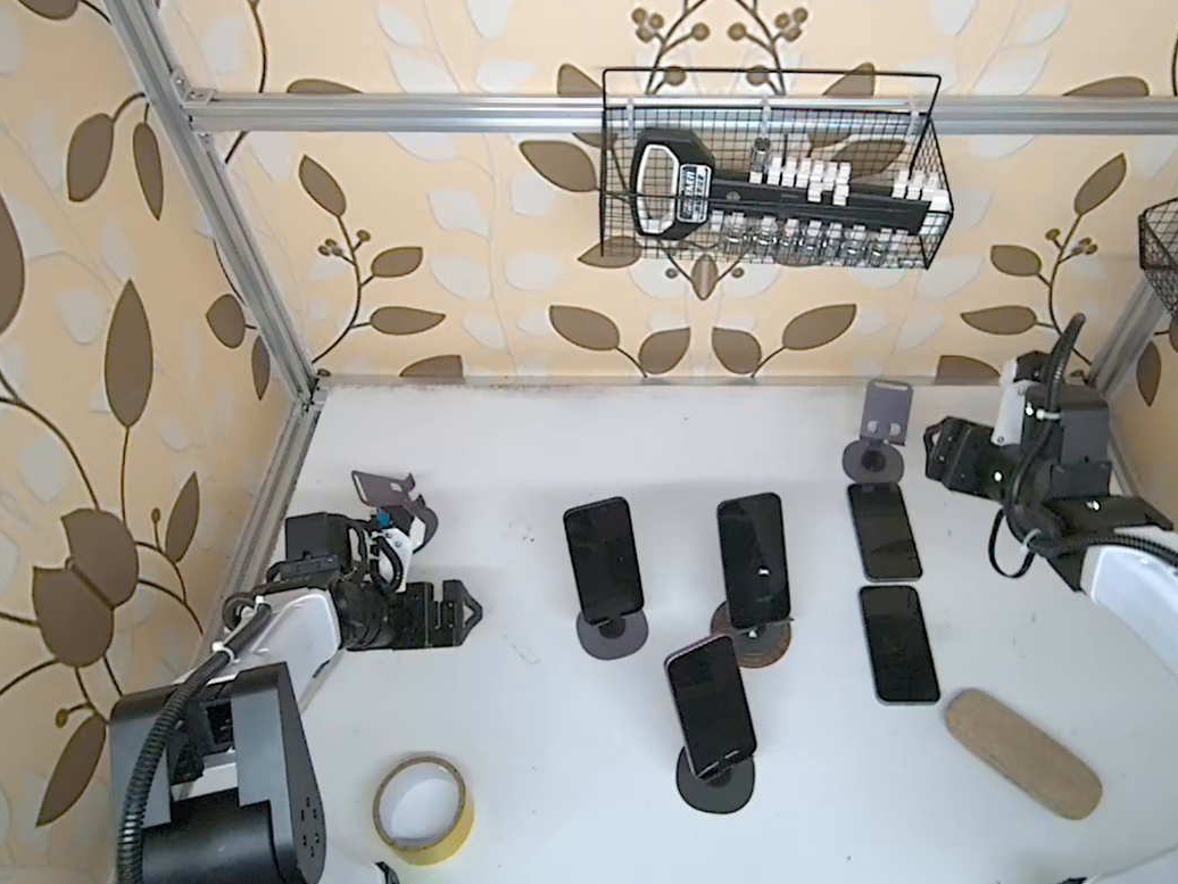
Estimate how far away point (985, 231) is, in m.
1.05
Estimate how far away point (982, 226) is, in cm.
105.2
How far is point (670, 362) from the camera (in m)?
1.24
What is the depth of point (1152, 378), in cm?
115.4
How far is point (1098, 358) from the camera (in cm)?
121.8
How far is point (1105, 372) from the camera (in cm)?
121.6
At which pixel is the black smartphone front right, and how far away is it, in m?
(886, 535), 1.058 m
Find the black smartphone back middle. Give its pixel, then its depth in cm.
(748, 526), 88.0 cm
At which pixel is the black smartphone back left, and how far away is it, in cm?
(604, 533), 87.5 cm
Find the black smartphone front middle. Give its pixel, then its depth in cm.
(710, 700), 78.4 cm
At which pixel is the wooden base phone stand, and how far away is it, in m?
(761, 646), 0.964 m
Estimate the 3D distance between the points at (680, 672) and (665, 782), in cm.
17.8
